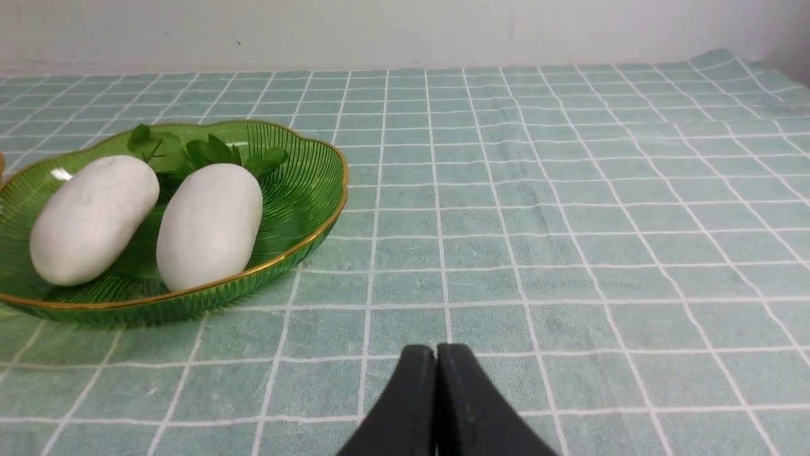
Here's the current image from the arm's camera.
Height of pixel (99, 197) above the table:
2 inches
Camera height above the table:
9 inches
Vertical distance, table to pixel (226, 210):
2 inches
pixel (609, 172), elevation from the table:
0 inches
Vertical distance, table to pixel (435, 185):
0 inches
